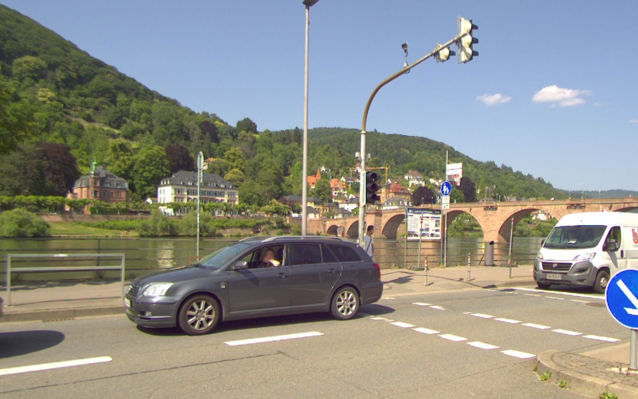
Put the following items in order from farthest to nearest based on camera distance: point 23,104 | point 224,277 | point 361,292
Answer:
point 23,104 → point 361,292 → point 224,277

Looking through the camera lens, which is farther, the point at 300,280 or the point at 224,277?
the point at 300,280

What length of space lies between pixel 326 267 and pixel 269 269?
1.12 metres

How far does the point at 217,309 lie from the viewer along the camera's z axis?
23.9ft

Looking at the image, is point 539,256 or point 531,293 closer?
point 531,293

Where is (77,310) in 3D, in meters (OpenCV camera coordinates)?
(-4.50, 2.01, 8.92)

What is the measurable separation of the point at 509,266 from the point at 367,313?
12492mm

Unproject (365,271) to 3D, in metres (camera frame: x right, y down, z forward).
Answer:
(0.89, 1.30, 8.78)

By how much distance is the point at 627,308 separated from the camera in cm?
460

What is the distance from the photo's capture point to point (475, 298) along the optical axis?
10.8m

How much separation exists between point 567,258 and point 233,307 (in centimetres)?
1047

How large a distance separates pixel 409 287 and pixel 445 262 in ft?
24.9

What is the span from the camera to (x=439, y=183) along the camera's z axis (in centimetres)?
2002

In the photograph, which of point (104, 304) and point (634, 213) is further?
point (634, 213)

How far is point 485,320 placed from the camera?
313 inches

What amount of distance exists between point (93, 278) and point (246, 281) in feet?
22.1

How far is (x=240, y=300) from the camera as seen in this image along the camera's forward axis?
755 centimetres

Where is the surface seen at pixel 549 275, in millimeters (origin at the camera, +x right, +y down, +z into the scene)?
(6983, 2204, 13732)

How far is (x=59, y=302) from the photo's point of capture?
9143 millimetres

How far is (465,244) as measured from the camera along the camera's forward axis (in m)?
20.6

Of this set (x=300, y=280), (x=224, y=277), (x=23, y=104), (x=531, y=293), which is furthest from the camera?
(x=531, y=293)

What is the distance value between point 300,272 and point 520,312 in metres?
4.48

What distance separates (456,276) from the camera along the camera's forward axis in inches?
605
